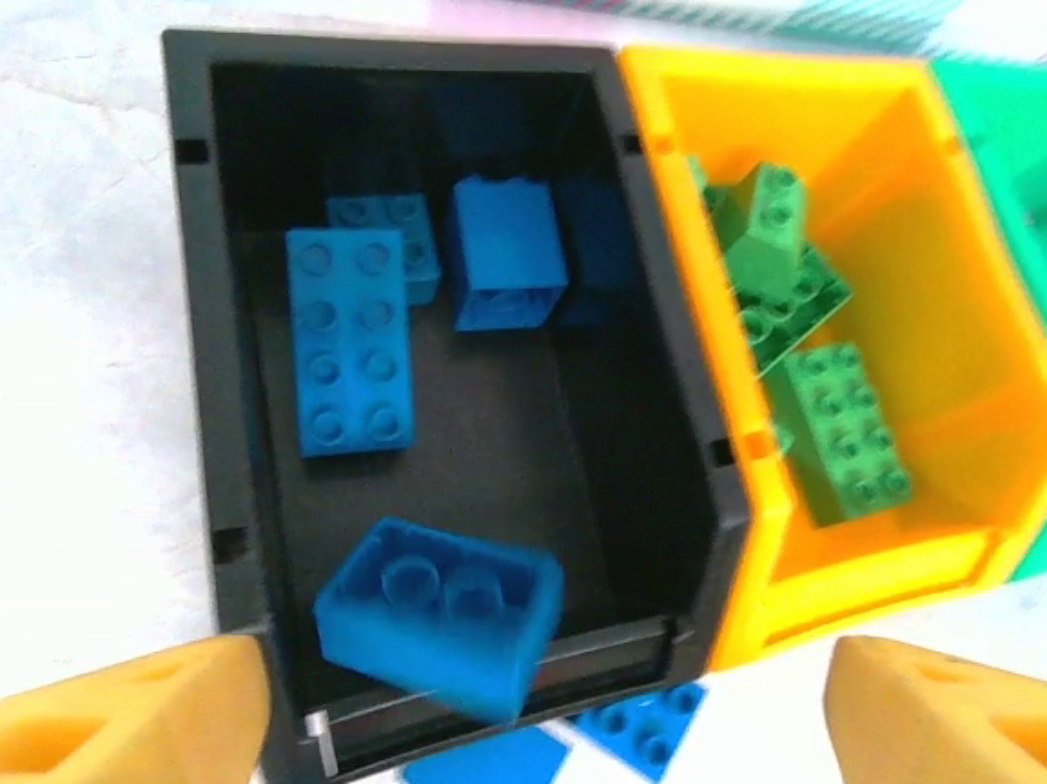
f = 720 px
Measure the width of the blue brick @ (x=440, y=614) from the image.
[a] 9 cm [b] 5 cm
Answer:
[b] 5 cm
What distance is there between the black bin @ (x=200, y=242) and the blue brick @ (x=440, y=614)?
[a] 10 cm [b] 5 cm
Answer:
[a] 10 cm
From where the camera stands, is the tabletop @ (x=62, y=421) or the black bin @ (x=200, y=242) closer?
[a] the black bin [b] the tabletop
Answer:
[a] the black bin
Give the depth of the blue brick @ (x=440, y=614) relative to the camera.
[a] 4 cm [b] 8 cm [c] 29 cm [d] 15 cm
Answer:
[d] 15 cm
